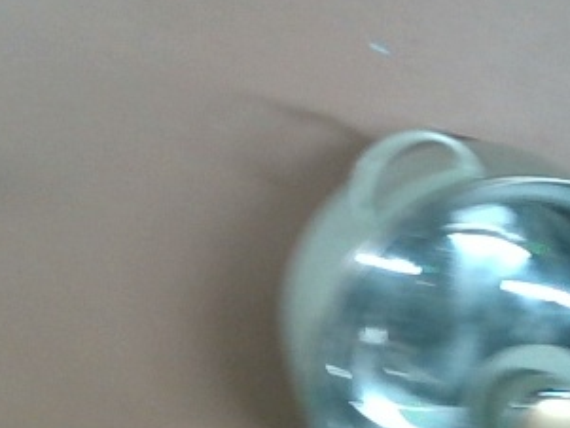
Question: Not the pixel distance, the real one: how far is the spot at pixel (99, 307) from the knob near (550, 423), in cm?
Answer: 32.1 cm

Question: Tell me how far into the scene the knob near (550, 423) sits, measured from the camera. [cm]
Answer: 37.9 cm

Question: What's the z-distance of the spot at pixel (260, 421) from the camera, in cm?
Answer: 57.0 cm

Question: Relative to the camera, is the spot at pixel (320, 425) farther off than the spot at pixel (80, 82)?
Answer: no

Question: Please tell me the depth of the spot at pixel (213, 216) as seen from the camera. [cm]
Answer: 53.2 cm

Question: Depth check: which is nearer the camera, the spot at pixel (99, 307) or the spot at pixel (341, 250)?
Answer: the spot at pixel (341, 250)

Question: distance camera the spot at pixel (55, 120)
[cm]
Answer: 50.9 cm

